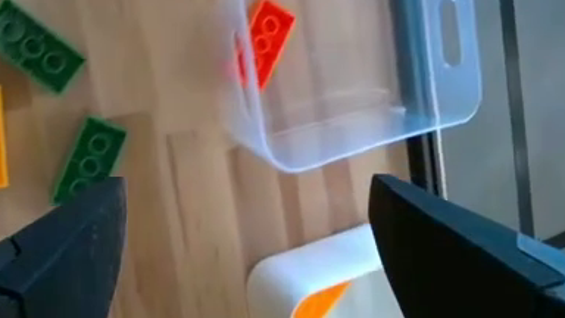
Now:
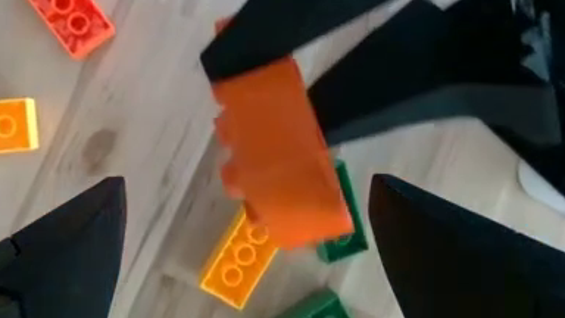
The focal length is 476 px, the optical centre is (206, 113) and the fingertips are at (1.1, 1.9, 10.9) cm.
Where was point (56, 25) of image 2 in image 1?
out of view
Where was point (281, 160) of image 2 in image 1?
out of view
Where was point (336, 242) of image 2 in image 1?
[49, 71]
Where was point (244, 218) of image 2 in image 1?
out of view
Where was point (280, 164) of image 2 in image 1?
out of view
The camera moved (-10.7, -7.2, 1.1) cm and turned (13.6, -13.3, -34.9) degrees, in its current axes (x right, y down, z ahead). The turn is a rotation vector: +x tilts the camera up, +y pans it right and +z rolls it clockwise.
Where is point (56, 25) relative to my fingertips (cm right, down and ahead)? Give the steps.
Match in image 1: out of view, so can't triangulate
Depth by eye: about 30.2 cm
Right of the camera = (x - centre x) * depth / focal length = (56 - 206) * 30.2 / 476 = -9.5 cm
Down from the camera = (y - centre y) * depth / focal length = (25 - 113) * 30.2 / 476 = -5.6 cm
Offset = (right, down, depth) - fingertips = (-9.5, -5.6, 30.2) - (1.1, 1.9, 10.9) = (-10.6, -7.5, 19.3) cm
Is that point where the fingertips would close? no
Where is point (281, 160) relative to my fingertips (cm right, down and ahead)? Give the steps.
Match in image 1: out of view, so can't triangulate
Depth by eye: about 11.3 cm
Right of the camera = (x - centre x) * depth / focal length = (281 - 206) * 11.3 / 476 = 1.8 cm
Down from the camera = (y - centre y) * depth / focal length = (160 - 113) * 11.3 / 476 = 1.1 cm
Offset = (right, down, depth) - fingertips = (1.8, 1.1, 11.3) - (1.1, 1.9, 10.9) = (0.7, -0.8, 0.4) cm
Is that point where the fingertips would close? maybe
